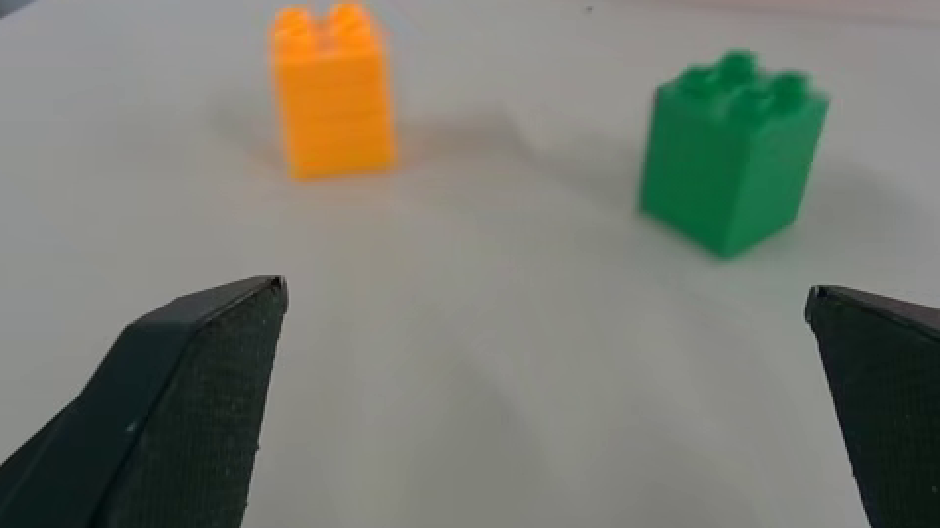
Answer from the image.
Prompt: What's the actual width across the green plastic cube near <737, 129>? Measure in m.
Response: 0.042 m

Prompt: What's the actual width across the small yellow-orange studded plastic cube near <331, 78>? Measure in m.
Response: 0.030 m

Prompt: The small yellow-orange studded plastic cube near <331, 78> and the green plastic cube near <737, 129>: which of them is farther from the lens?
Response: The small yellow-orange studded plastic cube

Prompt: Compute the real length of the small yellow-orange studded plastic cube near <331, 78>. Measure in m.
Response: 0.045 m

